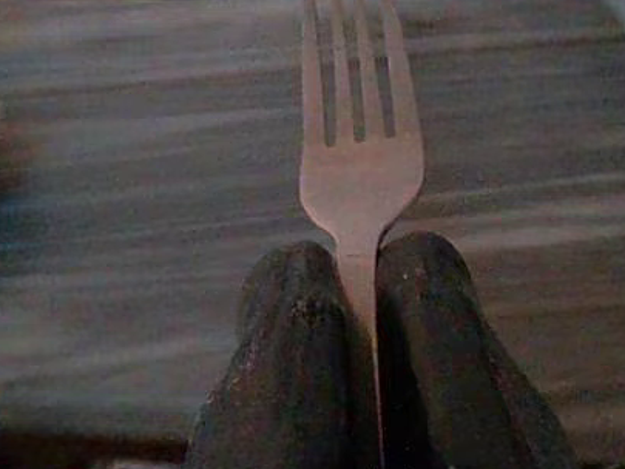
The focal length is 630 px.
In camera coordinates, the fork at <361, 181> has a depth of 110 millimeters.
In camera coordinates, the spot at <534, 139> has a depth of 239 millimeters.
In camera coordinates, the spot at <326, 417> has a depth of 61 millimeters.
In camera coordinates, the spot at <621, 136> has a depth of 236 millimeters.
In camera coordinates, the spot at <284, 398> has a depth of 62 millimeters.
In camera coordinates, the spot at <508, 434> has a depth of 60 millimeters.
